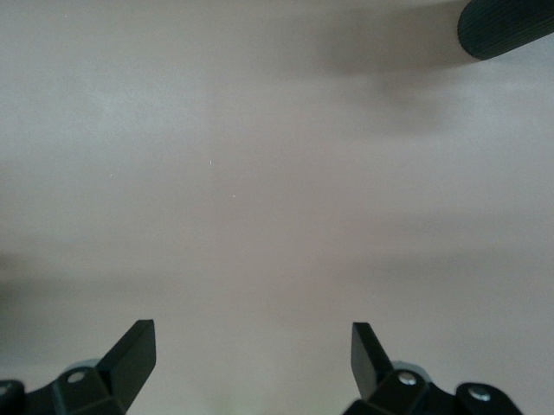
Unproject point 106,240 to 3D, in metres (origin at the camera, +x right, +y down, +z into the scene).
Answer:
(-0.305, 0.056, 0.587)

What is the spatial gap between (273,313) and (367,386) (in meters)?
0.501

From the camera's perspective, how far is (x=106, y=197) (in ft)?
1.879

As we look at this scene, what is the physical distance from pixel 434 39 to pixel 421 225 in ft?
0.984

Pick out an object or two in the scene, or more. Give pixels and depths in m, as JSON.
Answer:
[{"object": "black ribbed cylinder", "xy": [507, 27], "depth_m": 0.407}]

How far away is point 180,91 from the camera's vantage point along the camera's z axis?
0.540 meters

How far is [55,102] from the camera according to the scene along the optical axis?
21.45 inches

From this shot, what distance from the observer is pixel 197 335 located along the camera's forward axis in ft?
2.026

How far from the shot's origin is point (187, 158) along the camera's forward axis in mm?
560

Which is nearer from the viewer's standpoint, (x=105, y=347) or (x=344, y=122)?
(x=344, y=122)

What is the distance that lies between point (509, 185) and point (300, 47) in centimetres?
41.7

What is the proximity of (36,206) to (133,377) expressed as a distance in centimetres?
58.2

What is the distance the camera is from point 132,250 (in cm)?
58.9

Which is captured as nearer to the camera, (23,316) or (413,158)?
(413,158)

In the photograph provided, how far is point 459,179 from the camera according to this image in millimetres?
561

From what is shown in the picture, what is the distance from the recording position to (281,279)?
0.596 meters

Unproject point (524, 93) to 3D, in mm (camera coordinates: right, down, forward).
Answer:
(395, -186, 535)

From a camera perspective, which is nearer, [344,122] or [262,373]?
[344,122]
